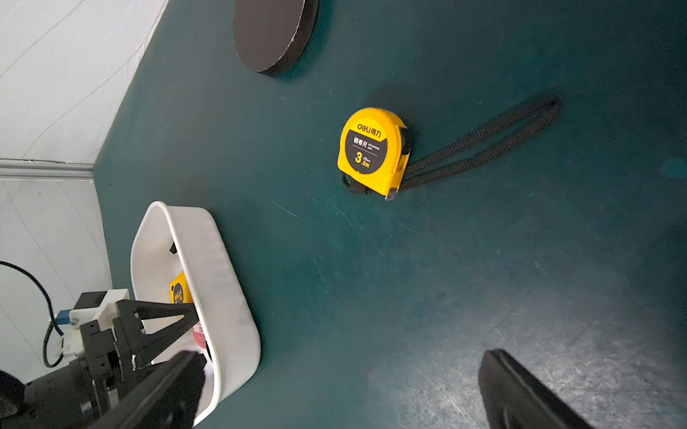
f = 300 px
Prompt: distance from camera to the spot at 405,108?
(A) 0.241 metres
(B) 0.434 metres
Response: (A)

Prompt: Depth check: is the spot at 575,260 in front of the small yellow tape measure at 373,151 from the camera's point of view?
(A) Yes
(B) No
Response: (A)

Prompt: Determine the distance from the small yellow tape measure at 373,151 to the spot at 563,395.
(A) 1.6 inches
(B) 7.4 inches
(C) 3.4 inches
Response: (B)

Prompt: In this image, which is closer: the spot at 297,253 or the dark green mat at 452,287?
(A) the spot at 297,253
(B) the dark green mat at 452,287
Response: (B)

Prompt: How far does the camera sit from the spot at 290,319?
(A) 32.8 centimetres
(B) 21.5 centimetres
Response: (A)

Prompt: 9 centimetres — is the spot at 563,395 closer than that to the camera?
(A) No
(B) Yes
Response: (A)

